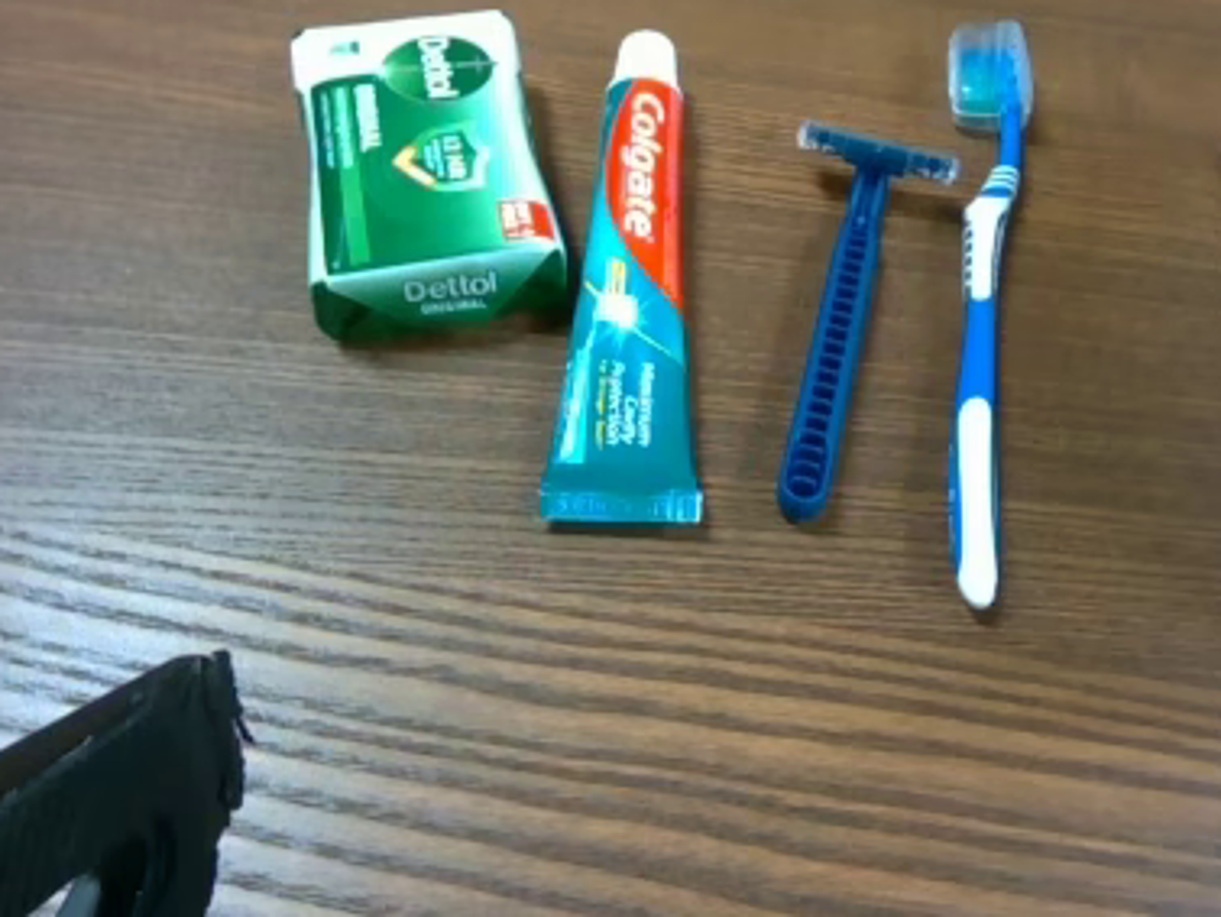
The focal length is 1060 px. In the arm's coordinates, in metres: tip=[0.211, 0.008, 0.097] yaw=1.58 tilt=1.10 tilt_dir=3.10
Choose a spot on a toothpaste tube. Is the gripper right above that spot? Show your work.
Toothpaste tube: pixel (626, 283)
Spot straight below the gripper: (671, 905)
Error right in the picture ≈ -0.018 m
Error up in the picture ≈ 0.127 m
Picture right, in the arm's axes = (cos(yaw), sin(yaw)) = (cos(1.58), sin(1.58)) = (-0.009, 1.000)
Picture up, in the arm's axes = (-sin(yaw), cos(yaw)) = (-1.000, -0.009)
Move = error right × picture right + error up × picture up = -0.018 × (-0.009, 1.000) + 0.127 × (-1.000, -0.009) = (-0.127, -0.019) m
Goal = tip + move = (0.211, 0.008) + (-0.127, -0.019) = (0.084, -0.011) m
Distance to move = √((-0.127)² + (-0.019)²) = 0.128 m
Lined up (within 0.02 m)? 0.128 ≥ 0.02, so no
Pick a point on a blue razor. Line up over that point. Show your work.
Blue razor: pixel (840, 319)
Spot straight below the gripper: (671, 905)
Error right in the picture ≈ 0.034 m
Error up in the picture ≈ 0.129 m
Picture right, in the arm's axes = (cos(yaw), sin(yaw)) = (cos(1.58), sin(1.58)) = (-0.009, 1.000)
Picture up, in the arm's axes = (-sin(yaw), cos(yaw)) = (-1.000, -0.009)
Move = error right × picture right + error up × picture up = 0.034 × (-0.009, 1.000) + 0.129 × (-1.000, -0.009) = (-0.129, 0.033) m
Goal = tip + move = (0.211, 0.008) + (-0.129, 0.033) = (0.082, 0.041) m
Distance to move = √((-0.129)² + 0.033²) = 0.133 m
Lined up before moving (within 0.02 m)? 0.133 ≥ 0.02, so no
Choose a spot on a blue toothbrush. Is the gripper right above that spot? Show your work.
Blue toothbrush: pixel (986, 306)
Spot straight below the gripper: (671, 905)
Error right in the picture ≈ 0.071 m
Error up in the picture ≈ 0.135 m
Picture right, in the arm's axes = (cos(yaw), sin(yaw)) = (cos(1.58), sin(1.58)) = (-0.009, 1.000)
Picture up, in the arm's axes = (-sin(yaw), cos(yaw)) = (-1.000, -0.009)
Move = error right × picture right + error up × picture up = 0.071 × (-0.009, 1.000) + 0.135 × (-1.000, -0.009) = (-0.136, 0.070) m
Goal = tip + move = (0.211, 0.008) + (-0.136, 0.070) = (0.075, 0.078) m
Distance to move = √((-0.136)² + 0.070²) = 0.153 m
Lined up (within 0.02 m)? 0.153 ≥ 0.02, so no
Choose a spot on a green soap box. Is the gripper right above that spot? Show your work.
Green soap box: pixel (416, 186)
Spot straight below the gripper: (671, 905)
Error right in the picture ≈ -0.068 m
Error up in the picture ≈ 0.141 m
Picture right, in the arm's axes = (cos(yaw), sin(yaw)) = (cos(1.58), sin(1.58)) = (-0.009, 1.000)
Picture up, in the arm's axes = (-sin(yaw), cos(yaw)) = (-1.000, -0.009)
Move = error right × picture right + error up × picture up = -0.068 × (-0.009, 1.000) + 0.141 × (-1.000, -0.009) = (-0.140, -0.069) m
Goal = tip + move = (0.211, 0.008) + (-0.140, -0.069) = (0.071, -0.061) m
Distance to move = √((-0.140)² + (-0.069)²) = 0.156 m
Lined up (within 0.02 m)? 0.156 ≥ 0.02, so no
